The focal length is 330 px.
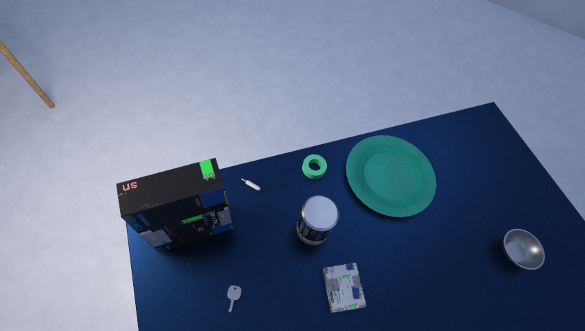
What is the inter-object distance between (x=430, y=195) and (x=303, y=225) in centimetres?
34.3

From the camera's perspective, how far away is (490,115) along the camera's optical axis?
0.96 m

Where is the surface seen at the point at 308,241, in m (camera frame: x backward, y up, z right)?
(-0.702, -0.160, 0.033)

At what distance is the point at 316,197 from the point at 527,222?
0.55m

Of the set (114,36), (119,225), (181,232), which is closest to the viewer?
(181,232)

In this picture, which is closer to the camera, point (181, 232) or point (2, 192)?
point (181, 232)

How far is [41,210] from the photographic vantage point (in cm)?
140.1

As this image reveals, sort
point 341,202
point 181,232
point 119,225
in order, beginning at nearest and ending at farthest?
point 181,232 → point 341,202 → point 119,225

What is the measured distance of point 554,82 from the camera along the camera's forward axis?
208.6 centimetres

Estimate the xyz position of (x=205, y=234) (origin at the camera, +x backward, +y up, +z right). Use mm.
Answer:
(-695, -146, -184)

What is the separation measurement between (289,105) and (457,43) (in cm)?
126.2

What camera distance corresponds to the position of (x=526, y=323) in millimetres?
688

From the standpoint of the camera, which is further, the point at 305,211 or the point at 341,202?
the point at 341,202

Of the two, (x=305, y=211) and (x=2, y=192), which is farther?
(x=2, y=192)

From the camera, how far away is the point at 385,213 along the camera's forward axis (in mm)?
762

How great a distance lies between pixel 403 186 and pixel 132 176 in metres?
1.23

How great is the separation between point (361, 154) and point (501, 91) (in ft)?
5.43

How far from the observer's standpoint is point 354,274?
676 millimetres

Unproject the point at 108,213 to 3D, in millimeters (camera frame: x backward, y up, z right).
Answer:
(-1423, -206, -792)

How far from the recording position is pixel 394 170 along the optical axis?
0.83 m

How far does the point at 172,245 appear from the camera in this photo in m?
0.68

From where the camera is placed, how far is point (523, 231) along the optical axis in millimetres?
755

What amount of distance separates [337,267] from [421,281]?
0.19m
